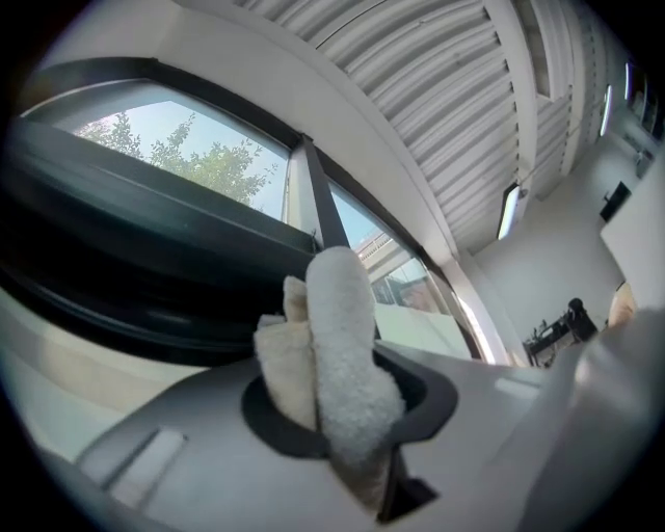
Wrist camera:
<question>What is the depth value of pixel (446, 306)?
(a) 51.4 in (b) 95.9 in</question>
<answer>a</answer>
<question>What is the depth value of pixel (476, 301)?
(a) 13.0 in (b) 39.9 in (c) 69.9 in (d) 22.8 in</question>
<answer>c</answer>
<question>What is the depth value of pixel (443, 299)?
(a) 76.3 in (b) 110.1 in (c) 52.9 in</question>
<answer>c</answer>
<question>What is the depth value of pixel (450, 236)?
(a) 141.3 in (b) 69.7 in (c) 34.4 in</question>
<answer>b</answer>
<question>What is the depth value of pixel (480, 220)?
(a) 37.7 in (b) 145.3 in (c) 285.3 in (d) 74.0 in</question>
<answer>d</answer>
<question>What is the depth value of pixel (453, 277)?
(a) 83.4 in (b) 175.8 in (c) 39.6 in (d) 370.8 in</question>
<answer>a</answer>
